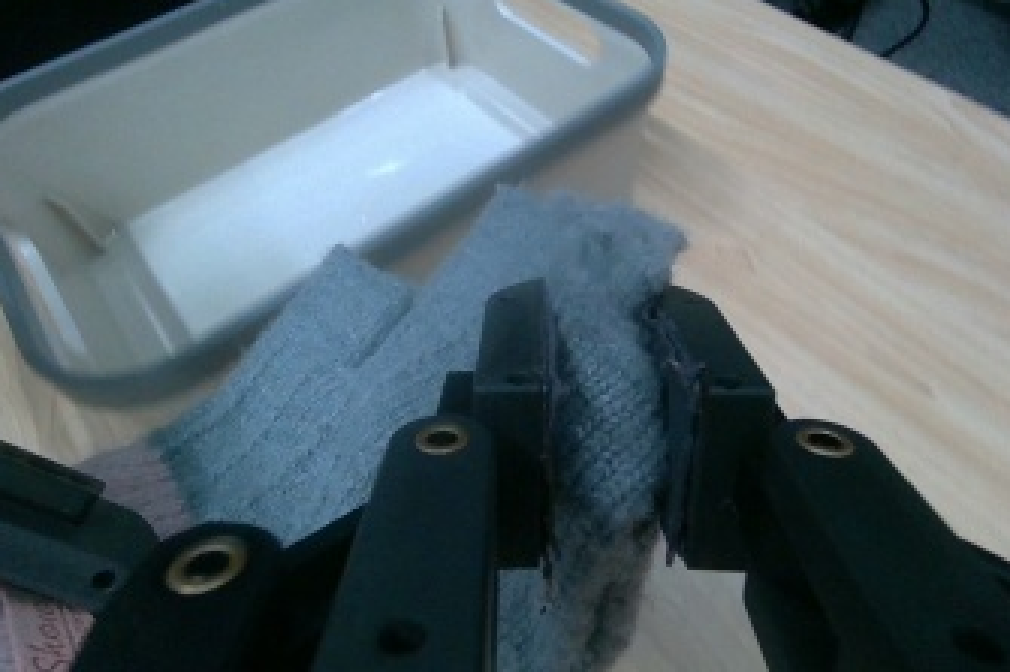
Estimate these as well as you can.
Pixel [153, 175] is 0.8 inches above the table.
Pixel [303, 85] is 1.1 inches above the table.
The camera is 9.9 inches above the table.
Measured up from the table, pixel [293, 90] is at 1.1 inches.
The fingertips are 6.1 inches off the table.
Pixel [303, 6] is 2.8 inches above the table.
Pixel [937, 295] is 0.0 inches above the table.
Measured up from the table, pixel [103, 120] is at 2.3 inches.
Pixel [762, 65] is 0.0 inches above the table.
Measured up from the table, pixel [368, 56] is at 1.1 inches.
